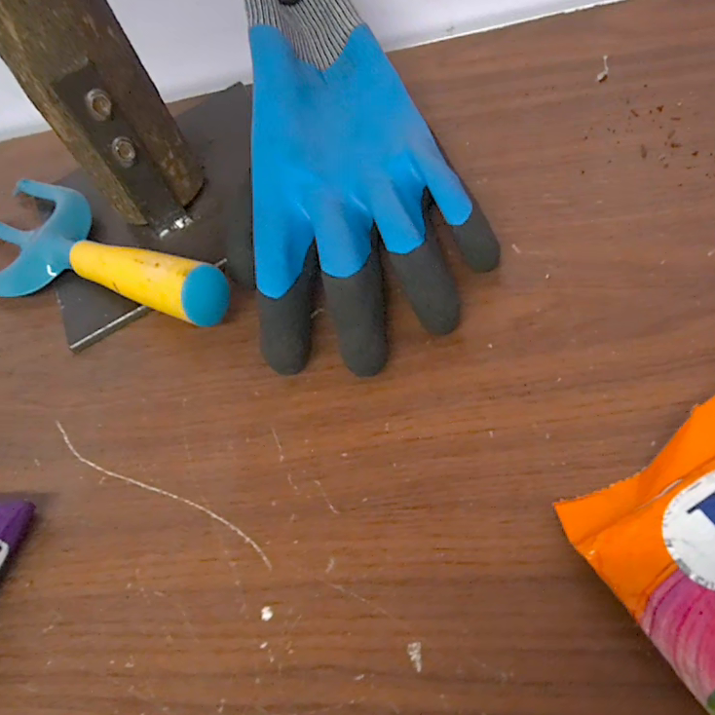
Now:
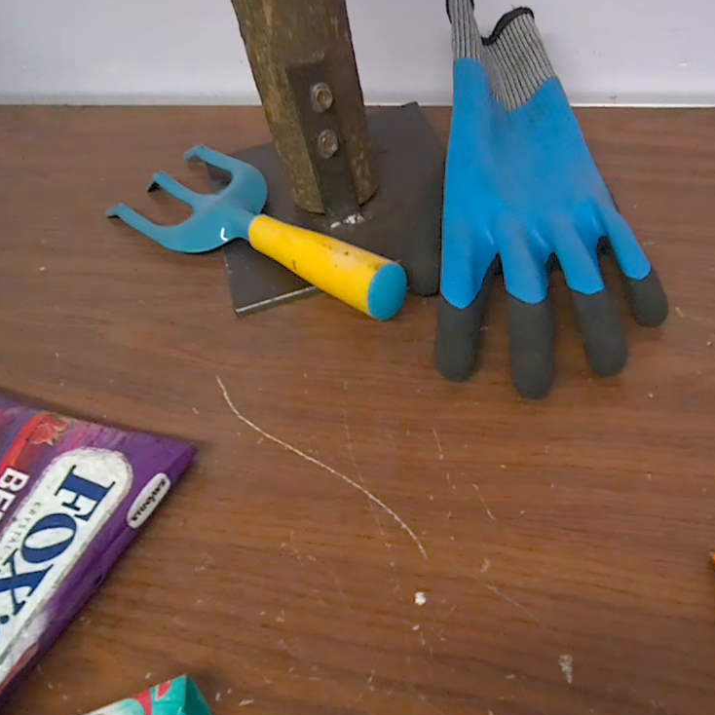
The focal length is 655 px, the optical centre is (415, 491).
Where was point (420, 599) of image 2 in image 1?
[267, 614]
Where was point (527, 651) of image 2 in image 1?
[375, 645]
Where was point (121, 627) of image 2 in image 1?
out of view
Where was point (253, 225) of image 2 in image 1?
[73, 253]
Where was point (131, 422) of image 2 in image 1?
out of view
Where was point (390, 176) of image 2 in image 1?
[216, 169]
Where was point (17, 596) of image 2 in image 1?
out of view
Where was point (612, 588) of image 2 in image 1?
[457, 561]
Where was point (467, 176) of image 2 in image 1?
[273, 154]
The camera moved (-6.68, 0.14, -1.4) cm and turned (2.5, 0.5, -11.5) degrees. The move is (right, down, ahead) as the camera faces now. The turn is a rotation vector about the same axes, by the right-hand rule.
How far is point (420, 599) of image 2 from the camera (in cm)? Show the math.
Match in image 1: (267, 614)
Lens distortion: small, but non-square pixels can throw off triangulation
Estimated depth: about 25.1 cm
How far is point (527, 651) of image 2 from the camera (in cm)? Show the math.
Match in image 1: (375, 645)
Lens distortion: small, but non-square pixels can throw off triangulation
Estimated depth: about 23.6 cm
